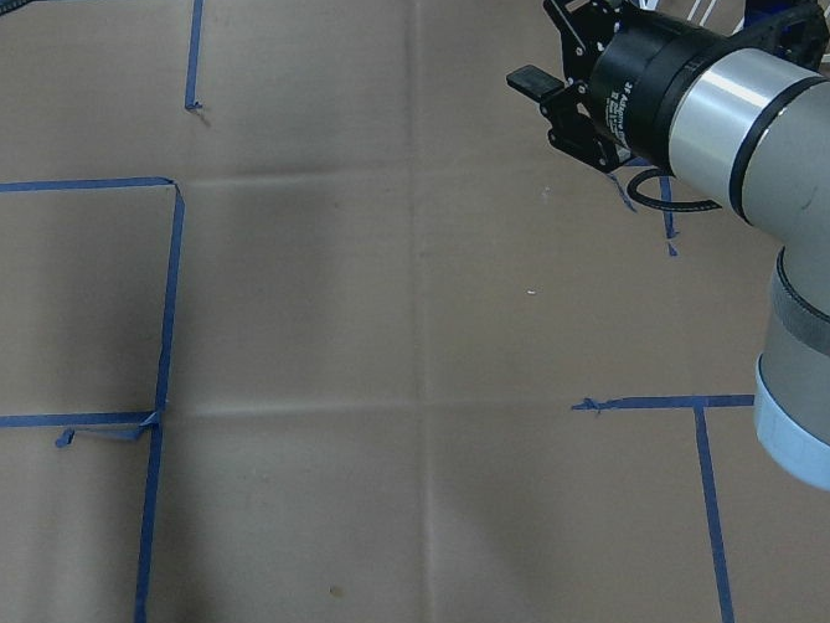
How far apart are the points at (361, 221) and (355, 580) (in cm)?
32.6
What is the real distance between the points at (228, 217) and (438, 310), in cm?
23.1
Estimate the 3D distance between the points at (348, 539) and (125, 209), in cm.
39.3
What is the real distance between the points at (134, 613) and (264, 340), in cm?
25.2
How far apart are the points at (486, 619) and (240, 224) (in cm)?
42.4
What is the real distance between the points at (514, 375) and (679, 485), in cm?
16.7
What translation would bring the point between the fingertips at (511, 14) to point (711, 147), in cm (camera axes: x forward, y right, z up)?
-16.8, 7.0, -9.4
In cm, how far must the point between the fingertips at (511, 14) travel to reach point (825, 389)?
29.3
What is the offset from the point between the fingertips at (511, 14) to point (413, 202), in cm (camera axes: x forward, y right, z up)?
30.2, -5.9, -13.0
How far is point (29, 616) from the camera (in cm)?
73.4
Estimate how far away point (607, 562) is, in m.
0.724
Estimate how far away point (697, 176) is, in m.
0.415
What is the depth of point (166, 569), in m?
0.742
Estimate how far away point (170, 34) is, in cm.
97.4
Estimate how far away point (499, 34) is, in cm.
94.5
